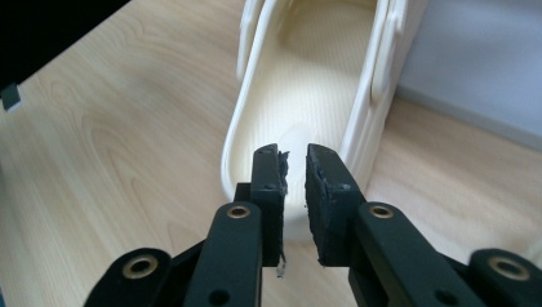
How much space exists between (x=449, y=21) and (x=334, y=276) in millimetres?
218

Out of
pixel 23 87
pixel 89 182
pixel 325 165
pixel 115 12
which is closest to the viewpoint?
pixel 325 165

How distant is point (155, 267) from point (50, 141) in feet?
1.02

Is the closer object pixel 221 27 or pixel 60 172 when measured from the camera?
pixel 60 172

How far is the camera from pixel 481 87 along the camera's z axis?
7.46 inches

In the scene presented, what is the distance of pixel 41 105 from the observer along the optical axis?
32.5 cm

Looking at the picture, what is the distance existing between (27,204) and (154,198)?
133 mm

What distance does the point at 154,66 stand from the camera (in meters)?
0.31

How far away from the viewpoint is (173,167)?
23.2cm

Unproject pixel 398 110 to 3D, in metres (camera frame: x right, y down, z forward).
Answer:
(0.094, -0.032, 0.208)

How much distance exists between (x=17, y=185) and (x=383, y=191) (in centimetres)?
33.1

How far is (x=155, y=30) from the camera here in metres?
0.34

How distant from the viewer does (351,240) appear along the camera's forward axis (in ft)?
0.26

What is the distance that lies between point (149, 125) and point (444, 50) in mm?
257

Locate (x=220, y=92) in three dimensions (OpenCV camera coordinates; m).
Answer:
(-0.048, -0.057, 0.262)

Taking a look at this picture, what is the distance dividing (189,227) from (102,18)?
36.4 centimetres

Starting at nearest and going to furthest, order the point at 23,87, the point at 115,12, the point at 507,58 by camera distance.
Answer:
1. the point at 507,58
2. the point at 23,87
3. the point at 115,12

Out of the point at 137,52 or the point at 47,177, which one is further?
the point at 137,52

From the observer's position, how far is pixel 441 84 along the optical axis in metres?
0.20

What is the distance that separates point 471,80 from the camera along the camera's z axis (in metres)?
0.19

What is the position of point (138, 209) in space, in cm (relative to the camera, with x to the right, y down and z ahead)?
(-10.5, 4.4, 22.0)

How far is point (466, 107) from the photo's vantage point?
18.5 cm

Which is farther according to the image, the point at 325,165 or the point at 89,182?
the point at 89,182
